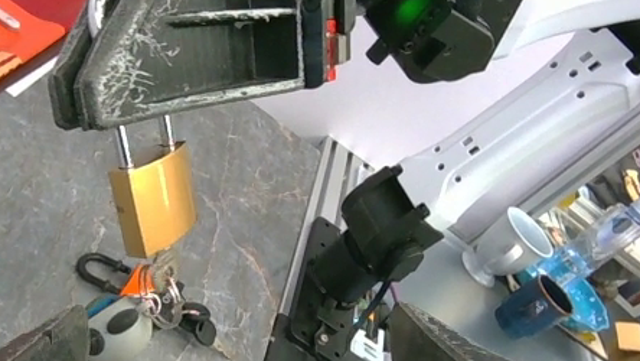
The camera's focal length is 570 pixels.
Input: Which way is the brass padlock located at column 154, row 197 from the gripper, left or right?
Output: left
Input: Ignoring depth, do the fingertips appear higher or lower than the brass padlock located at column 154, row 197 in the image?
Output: lower
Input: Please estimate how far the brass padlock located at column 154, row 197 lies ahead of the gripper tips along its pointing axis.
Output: ~0.031 m
